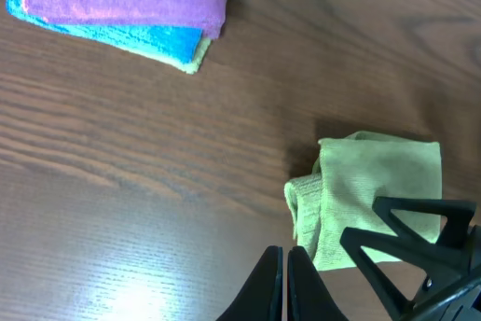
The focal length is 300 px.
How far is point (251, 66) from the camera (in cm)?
31.6
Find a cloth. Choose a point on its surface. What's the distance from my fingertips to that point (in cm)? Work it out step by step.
Where the fingertips would meet: at (280, 261), depth ≈ 9.5 cm
Cloth: at (168, 5), depth ≈ 22.6 cm
Forward = object depth − fingertip depth = 22.6 − 9.5 = 13.1 cm
Right of the fingertips ≈ -8.6 cm
Down from the fingertips ≈ -14.5 cm
Straight-line distance = √(forward² + right² + down²) = √(13.1² + (-8.6)² + (-14.5)²) = 21.3 cm
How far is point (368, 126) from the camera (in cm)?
33.7
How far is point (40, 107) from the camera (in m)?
0.273
